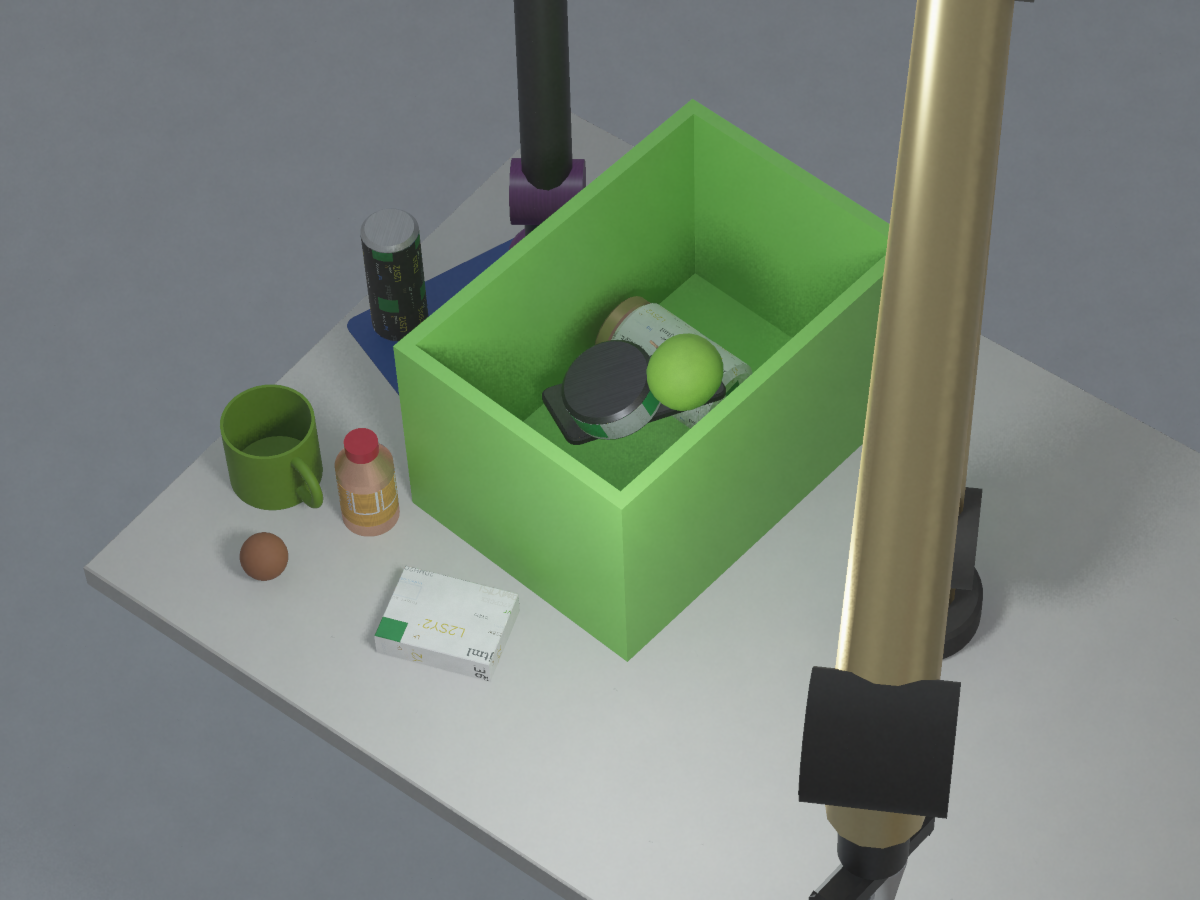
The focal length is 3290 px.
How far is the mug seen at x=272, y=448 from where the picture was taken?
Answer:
2.98m.
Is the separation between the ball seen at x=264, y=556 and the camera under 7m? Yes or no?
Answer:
Yes.
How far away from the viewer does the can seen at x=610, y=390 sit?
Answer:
2.83m.
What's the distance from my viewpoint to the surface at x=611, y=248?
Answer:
2.95m.
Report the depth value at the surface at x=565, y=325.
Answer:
2.96m.
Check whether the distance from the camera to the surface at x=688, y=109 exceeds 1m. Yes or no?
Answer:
Yes.
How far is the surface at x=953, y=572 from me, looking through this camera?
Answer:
2.73m.
